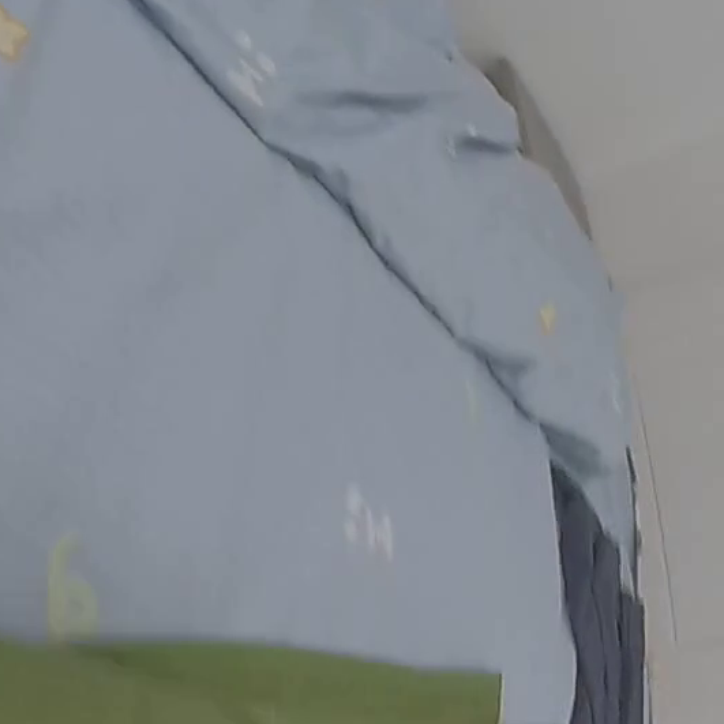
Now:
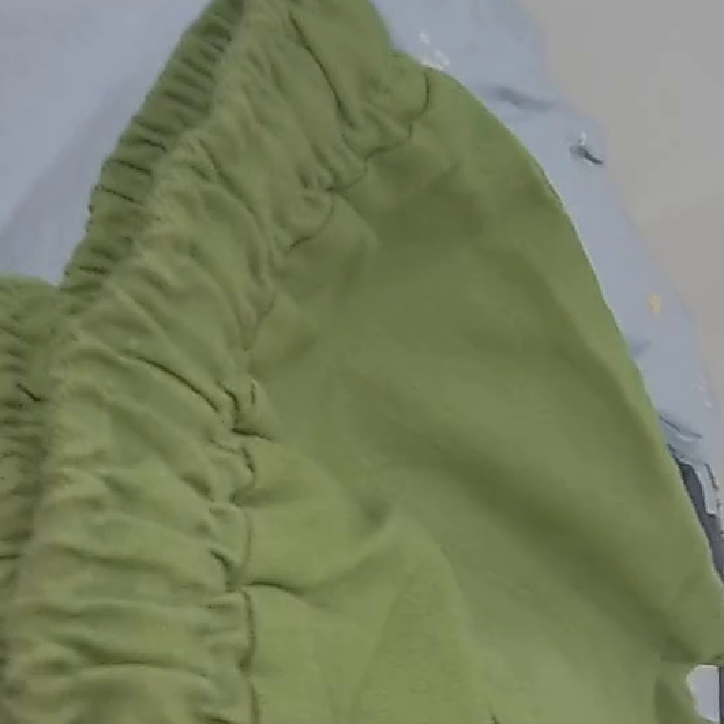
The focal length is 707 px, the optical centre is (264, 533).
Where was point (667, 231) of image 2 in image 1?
[622, 184]
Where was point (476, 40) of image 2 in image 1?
[314, 35]
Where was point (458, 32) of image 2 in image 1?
[288, 28]
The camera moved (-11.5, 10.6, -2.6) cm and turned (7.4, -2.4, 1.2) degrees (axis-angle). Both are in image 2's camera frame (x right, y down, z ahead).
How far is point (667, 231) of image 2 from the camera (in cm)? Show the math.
In image 1: (622, 184)
Lens distortion: too large to triangulate
Estimated depth ≈ 148.6 cm
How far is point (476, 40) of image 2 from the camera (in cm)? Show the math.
In image 1: (314, 35)
Lens distortion: too large to triangulate
Estimated depth ≈ 44.7 cm
